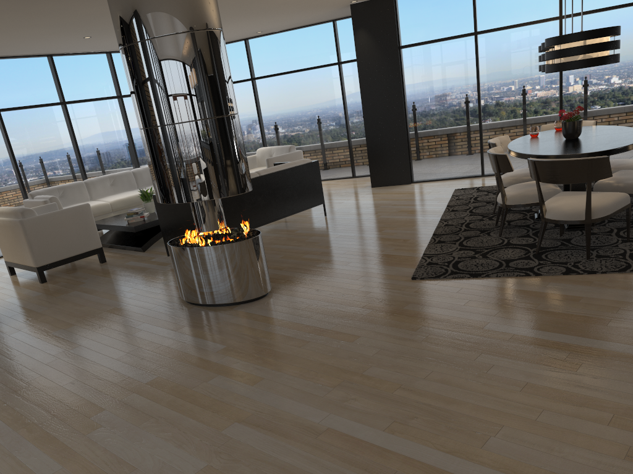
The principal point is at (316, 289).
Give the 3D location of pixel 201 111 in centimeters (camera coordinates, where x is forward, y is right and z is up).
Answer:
(400, -85, 131)

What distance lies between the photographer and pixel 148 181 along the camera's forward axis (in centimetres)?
936

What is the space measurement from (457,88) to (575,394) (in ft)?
21.5

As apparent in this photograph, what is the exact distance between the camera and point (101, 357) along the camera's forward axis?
154 inches

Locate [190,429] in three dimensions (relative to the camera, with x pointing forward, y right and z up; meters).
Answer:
(2.83, -0.65, -0.73)

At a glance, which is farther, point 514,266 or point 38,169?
point 38,169

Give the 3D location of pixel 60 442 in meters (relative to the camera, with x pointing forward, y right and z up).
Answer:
(2.90, -1.36, -0.81)

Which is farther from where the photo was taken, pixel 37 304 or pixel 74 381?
pixel 37 304

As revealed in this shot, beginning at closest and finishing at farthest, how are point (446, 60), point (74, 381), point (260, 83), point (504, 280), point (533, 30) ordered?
point (74, 381), point (504, 280), point (533, 30), point (446, 60), point (260, 83)

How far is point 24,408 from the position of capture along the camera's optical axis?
131 inches

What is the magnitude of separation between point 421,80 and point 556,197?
4.42 metres

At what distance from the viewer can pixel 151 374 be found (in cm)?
351

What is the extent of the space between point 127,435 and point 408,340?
1.72 metres

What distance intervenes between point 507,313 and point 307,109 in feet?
25.0

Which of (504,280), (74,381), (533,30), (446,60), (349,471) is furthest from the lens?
(446,60)

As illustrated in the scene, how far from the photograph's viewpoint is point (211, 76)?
396 centimetres

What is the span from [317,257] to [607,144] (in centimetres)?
278

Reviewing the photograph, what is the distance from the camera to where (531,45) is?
7586 mm

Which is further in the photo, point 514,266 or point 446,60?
point 446,60

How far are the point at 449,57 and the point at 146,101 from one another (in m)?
5.43

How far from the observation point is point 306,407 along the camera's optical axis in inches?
112

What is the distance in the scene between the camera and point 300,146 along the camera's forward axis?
34.4ft

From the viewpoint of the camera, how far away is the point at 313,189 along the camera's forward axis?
23.4 feet
